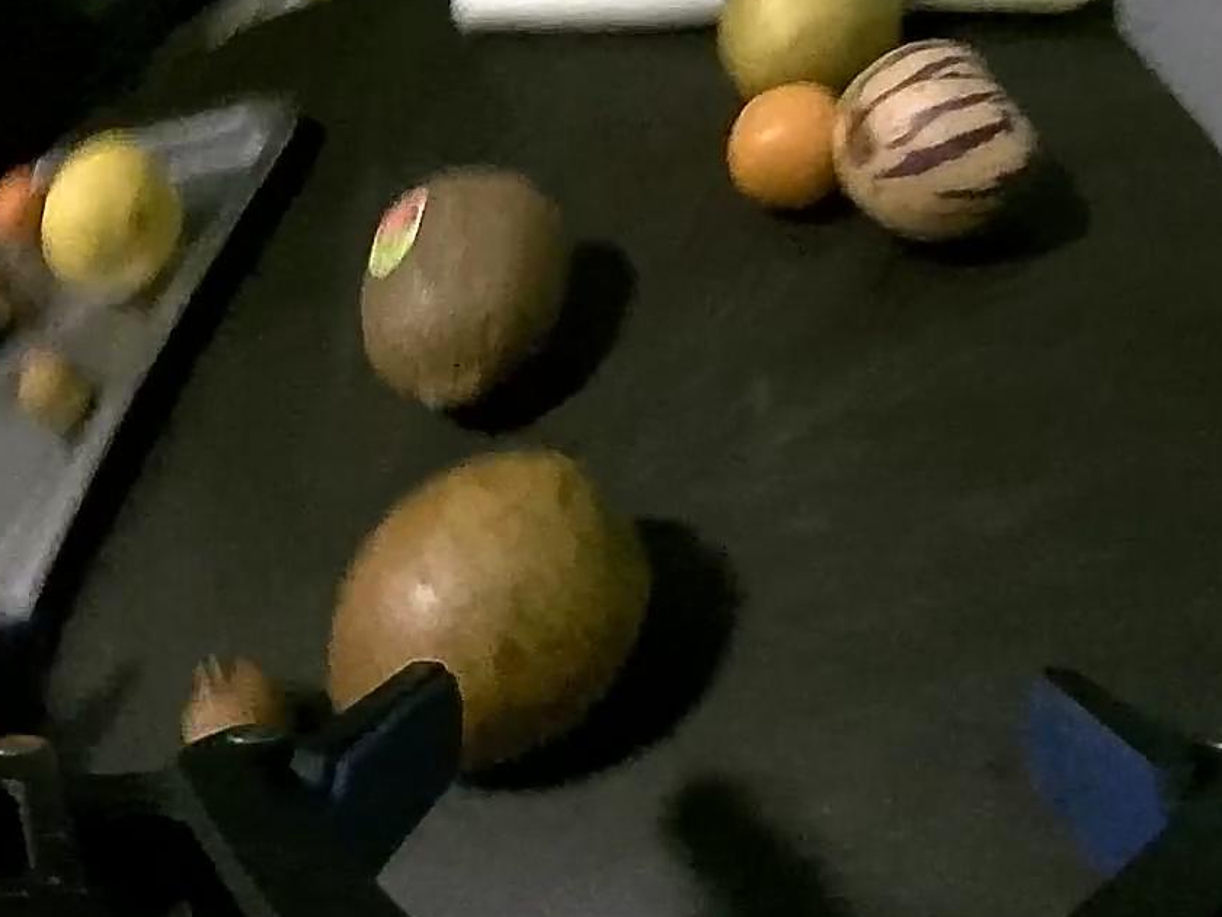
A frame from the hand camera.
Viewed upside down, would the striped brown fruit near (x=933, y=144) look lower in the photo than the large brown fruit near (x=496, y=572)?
yes
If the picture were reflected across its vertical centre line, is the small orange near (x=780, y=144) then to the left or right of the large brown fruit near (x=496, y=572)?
left
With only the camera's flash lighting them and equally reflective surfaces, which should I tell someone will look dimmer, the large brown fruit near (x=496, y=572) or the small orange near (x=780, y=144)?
the small orange
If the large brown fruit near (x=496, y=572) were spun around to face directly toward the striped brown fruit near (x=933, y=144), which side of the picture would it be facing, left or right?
right
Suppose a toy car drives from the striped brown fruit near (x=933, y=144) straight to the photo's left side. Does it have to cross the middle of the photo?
yes
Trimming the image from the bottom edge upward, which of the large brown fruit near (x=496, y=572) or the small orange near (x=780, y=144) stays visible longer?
the small orange
